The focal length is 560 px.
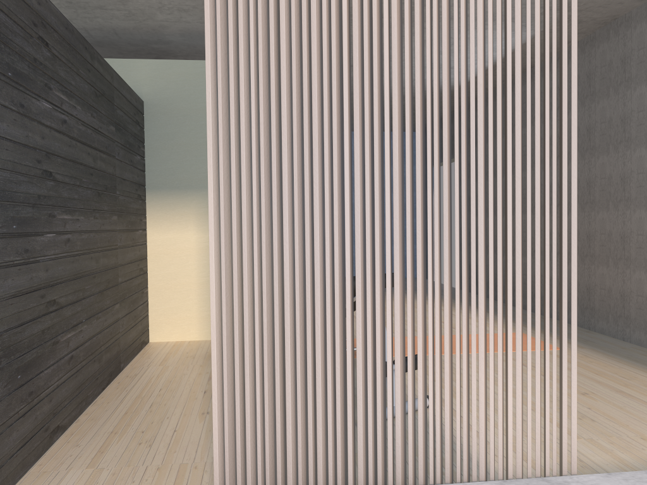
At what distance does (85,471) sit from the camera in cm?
237

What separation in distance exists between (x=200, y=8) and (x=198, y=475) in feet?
11.7

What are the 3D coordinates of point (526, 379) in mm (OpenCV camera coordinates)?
(1323, 898, 3662)

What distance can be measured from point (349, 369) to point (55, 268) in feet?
5.89

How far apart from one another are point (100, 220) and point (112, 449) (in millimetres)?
1510

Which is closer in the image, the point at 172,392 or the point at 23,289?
the point at 23,289

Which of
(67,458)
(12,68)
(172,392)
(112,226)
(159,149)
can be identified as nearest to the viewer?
(12,68)

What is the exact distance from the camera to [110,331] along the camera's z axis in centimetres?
372

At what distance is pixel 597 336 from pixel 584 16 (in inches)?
109

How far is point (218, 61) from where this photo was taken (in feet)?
5.14

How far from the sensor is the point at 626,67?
4.70 meters

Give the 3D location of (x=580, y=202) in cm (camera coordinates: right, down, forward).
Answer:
(248, -39, 541)

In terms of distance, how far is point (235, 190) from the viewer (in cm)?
158

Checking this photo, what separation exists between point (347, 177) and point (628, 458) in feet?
6.16

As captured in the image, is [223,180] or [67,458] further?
[67,458]

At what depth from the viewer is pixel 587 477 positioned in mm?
1685

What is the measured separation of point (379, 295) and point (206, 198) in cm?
366

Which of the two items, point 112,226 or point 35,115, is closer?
point 35,115

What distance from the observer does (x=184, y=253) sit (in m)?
5.03

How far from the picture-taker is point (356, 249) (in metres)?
1.63

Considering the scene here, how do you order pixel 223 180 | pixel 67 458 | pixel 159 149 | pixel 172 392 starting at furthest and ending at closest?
pixel 159 149 → pixel 172 392 → pixel 67 458 → pixel 223 180

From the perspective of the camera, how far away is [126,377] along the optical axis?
3.84 meters

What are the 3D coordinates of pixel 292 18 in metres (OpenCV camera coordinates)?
(-0.09, -0.63, 1.59)
